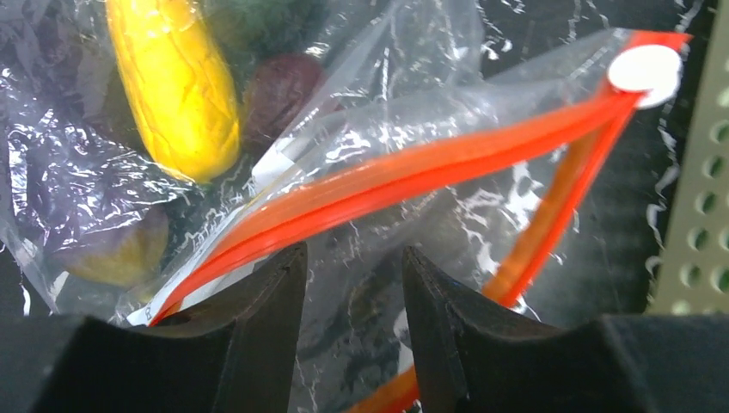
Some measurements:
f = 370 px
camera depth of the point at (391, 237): 183 millimetres
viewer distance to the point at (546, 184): 177 millimetres
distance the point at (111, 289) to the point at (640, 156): 272 millimetres
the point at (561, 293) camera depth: 172 millimetres
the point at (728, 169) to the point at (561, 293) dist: 78 millimetres
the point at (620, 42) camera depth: 175 millimetres
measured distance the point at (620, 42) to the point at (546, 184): 76 millimetres
